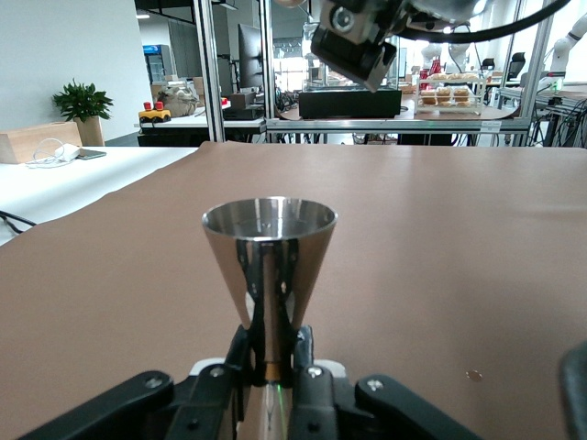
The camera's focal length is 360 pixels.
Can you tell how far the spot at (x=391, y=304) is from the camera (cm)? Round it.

37 centimetres.

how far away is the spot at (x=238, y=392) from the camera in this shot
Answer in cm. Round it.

13 centimetres.

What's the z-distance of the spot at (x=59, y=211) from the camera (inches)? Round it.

26 inches.

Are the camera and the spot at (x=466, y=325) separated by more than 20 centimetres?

Yes.

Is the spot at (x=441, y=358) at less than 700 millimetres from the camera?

Yes.

